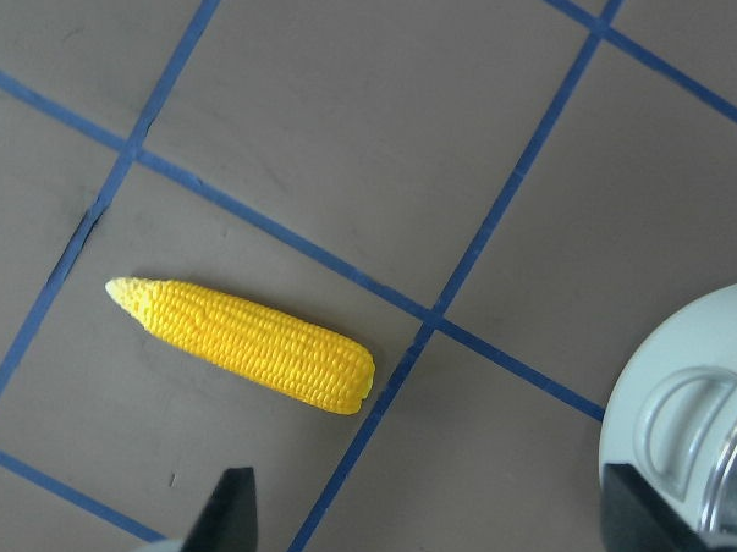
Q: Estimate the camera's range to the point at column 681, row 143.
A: Estimated at 39.8 centimetres.
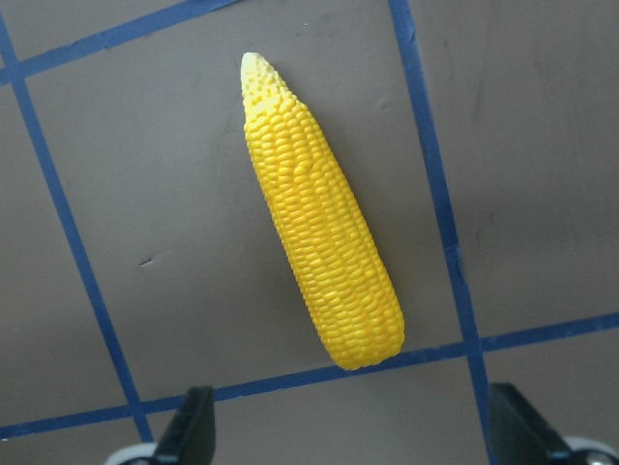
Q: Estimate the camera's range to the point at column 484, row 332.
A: Estimated at 27.8 centimetres.
